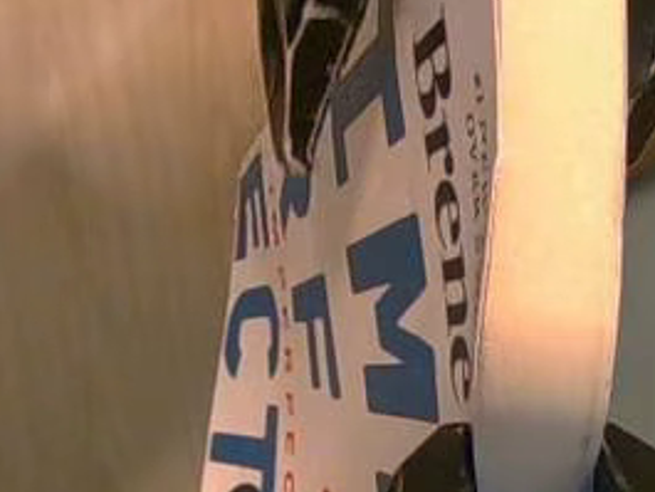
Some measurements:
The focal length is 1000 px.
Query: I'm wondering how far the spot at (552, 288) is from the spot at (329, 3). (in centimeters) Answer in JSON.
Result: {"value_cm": 6.1}
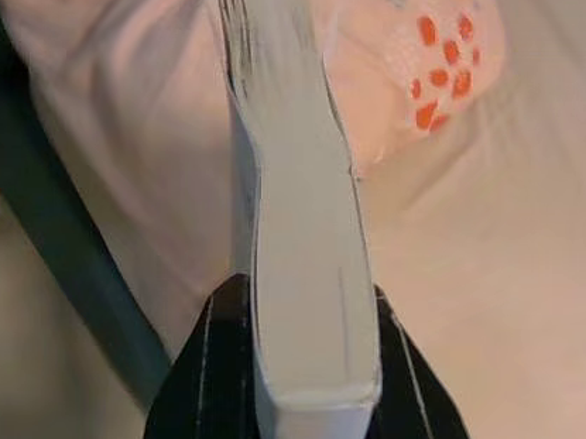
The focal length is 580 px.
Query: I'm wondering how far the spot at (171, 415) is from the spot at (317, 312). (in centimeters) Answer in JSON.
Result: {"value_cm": 2.2}
